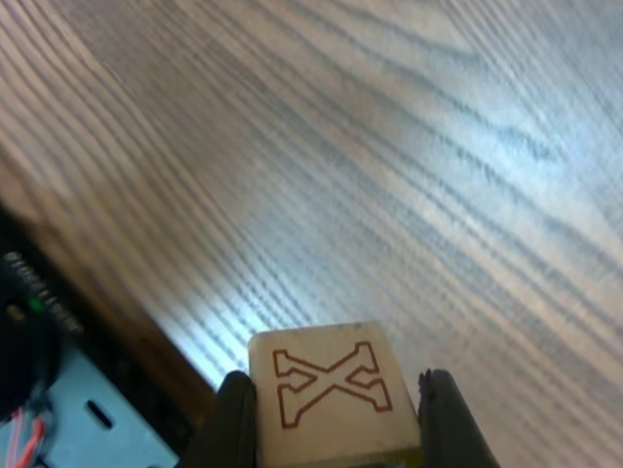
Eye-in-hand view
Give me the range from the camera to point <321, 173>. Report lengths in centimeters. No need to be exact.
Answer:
20 cm
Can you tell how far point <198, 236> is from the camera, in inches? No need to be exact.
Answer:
9 in
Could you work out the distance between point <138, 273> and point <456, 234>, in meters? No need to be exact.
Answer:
0.14 m
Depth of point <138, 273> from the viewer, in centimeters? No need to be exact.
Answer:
23 cm
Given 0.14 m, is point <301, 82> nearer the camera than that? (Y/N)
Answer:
N
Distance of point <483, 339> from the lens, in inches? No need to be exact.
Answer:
8 in
